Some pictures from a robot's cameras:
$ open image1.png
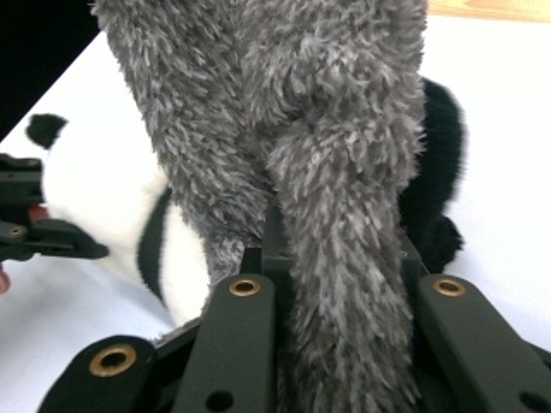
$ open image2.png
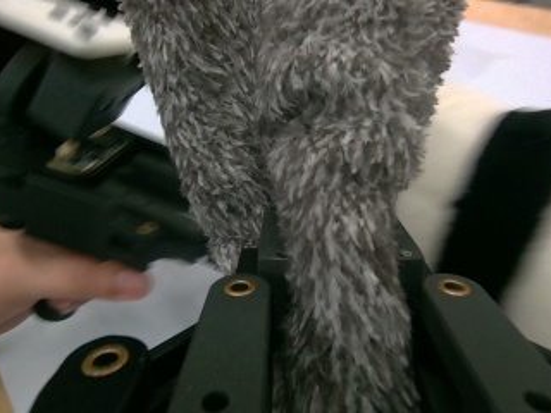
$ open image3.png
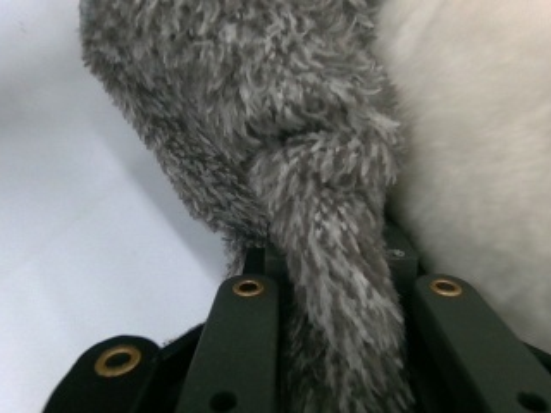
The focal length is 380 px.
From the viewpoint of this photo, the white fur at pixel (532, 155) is 3.5 in away.
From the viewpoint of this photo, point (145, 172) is 6.6 in away.
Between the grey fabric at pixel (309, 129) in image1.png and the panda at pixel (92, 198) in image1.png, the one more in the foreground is the grey fabric.
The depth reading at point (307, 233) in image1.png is 2.9 in.
